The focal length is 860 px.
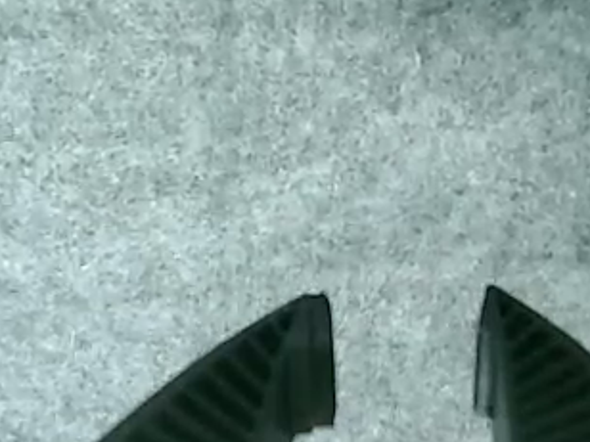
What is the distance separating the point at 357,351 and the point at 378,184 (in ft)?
0.141

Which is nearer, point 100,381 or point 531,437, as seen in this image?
point 531,437

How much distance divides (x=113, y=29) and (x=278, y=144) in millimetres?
42

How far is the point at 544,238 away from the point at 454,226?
0.069 ft

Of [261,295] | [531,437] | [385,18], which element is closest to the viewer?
[531,437]

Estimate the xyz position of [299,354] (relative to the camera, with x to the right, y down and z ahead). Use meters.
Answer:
(0.001, 0.018, 0.121)

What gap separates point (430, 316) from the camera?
20.4 centimetres

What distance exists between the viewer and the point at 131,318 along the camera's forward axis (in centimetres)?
21.1

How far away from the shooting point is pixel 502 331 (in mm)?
121

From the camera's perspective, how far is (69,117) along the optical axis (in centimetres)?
19.2

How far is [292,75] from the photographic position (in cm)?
18.4

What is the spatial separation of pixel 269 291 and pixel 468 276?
47 mm

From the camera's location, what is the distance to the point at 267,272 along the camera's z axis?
20.3cm

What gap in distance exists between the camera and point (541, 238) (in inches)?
7.66

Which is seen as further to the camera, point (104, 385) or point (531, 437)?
point (104, 385)

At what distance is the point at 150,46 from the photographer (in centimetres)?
18.5

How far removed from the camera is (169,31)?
7.21 inches

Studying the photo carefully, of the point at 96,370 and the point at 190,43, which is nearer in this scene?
the point at 190,43

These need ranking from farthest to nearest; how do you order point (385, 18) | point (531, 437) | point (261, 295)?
point (261, 295) > point (385, 18) > point (531, 437)

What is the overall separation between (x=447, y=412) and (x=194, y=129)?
93 mm

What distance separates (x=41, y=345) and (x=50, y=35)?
75 mm

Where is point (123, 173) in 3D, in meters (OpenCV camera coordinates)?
(-0.038, -0.011, 0.196)

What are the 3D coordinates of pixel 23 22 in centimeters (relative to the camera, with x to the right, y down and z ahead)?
(-5.6, -4.1, 18.5)
